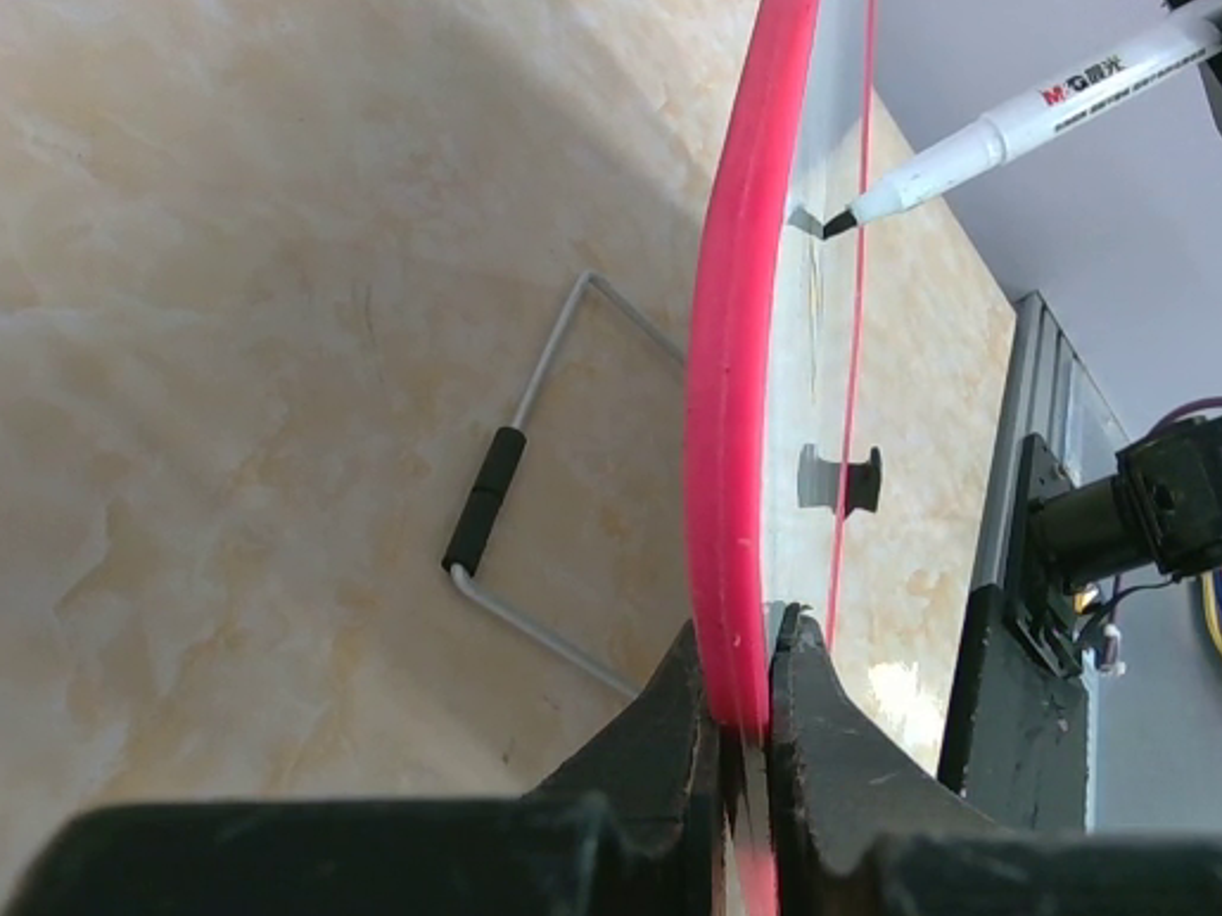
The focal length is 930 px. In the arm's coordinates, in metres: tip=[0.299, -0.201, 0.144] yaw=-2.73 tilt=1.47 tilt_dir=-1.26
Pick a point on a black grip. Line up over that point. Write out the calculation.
Black grip: at (471, 542)
Spot straight below the gripper: (372, 793)
Gap right in the picture ≈ 0.010 m
Gap up in the picture ≈ 0.074 m
Picture right, in the arm's axes = (cos(yaw), sin(yaw)) = (cos(-2.73), sin(-2.73)) = (-0.916, -0.400)
Picture up, in the arm's axes = (-sin(yaw), cos(yaw)) = (0.400, -0.916)
Move = gap right * picture right + gap up * picture up = 0.010 * (-0.916, -0.400) + 0.074 * (0.400, -0.916) = (0.020, -0.072) m
New position = tip + move = (0.299, -0.201) + (0.020, -0.072) = (0.319, -0.273) m
Distance to move = sqrt(0.020^2 + (-0.072)^2) = 0.075 m
Lined up before the move (within 0.02 m)? 0.075 >= 0.02, so no
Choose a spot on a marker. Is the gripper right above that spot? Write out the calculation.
Marker: at (1012, 129)
Spot straight below the gripper: (372, 793)
Gap right in the picture ≈ 0.009 m
Gap up in the picture ≈ 0.084 m
Picture right, in the arm's axes = (cos(yaw), sin(yaw)) = (cos(-2.73), sin(-2.73)) = (-0.916, -0.400)
Picture up, in the arm's axes = (-sin(yaw), cos(yaw)) = (0.400, -0.916)
Move = gap right * picture right + gap up * picture up = 0.009 * (-0.916, -0.400) + 0.084 * (0.400, -0.916) = (0.025, -0.081) m
New position = tip + move = (0.299, -0.201) + (0.025, -0.081) = (0.324, -0.282) m
Distance to move = sqrt(0.025^2 + (-0.081)^2) = 0.085 m
Lined up (within 0.02 m)? 0.085 >= 0.02, so no
